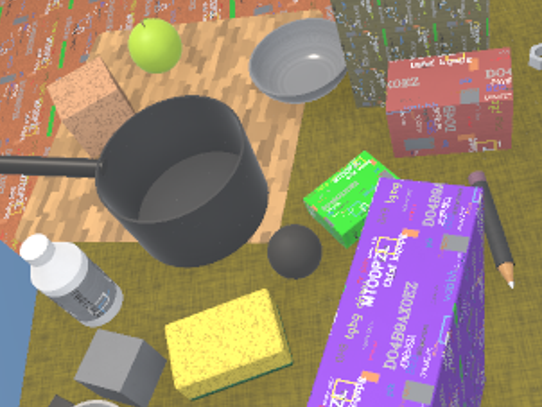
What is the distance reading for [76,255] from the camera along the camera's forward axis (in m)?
0.659

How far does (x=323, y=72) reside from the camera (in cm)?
83.5

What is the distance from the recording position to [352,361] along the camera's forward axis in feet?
0.969

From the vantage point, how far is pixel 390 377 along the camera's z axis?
0.286m

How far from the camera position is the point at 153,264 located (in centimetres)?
74.3

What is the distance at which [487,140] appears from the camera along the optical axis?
27.06 inches

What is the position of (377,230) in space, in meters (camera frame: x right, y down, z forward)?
(0.056, 0.014, 0.334)

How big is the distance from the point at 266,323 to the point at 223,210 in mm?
129

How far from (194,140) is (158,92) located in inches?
5.84

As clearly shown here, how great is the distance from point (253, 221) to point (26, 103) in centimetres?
186.7

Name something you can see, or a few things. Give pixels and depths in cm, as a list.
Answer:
- bowl (298,61): 85.9 cm
- pot (166,180): 80.7 cm
- cube (121,368): 61.0 cm

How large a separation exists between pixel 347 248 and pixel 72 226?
0.353 metres

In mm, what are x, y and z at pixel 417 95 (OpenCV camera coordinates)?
(150, -109, 672)

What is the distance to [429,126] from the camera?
0.682 m

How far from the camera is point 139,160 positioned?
0.780 metres
